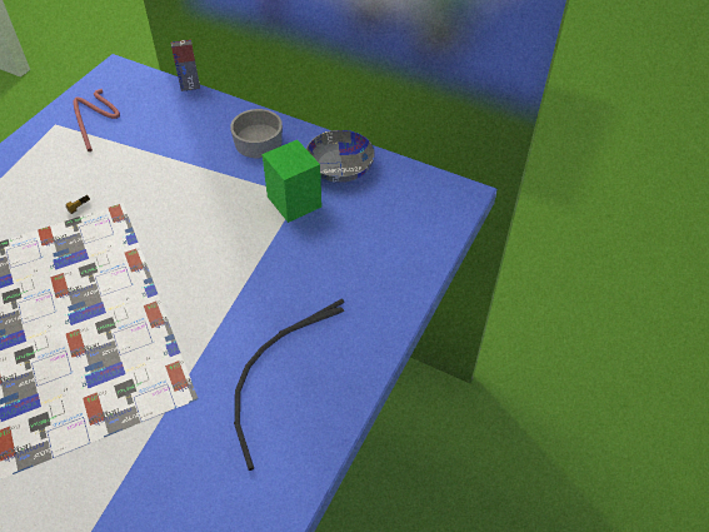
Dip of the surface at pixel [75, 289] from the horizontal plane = 0 deg
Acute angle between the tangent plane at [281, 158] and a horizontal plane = 0 deg
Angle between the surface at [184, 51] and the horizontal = 88 deg
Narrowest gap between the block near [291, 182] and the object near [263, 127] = 6 cm
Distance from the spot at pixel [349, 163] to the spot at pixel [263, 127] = 13 cm
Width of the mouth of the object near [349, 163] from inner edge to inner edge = 9 cm
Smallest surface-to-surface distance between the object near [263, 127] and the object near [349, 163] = 4 cm
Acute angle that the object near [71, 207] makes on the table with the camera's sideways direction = 46 deg
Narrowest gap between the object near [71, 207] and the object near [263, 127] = 19 cm
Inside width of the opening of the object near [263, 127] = 6 cm
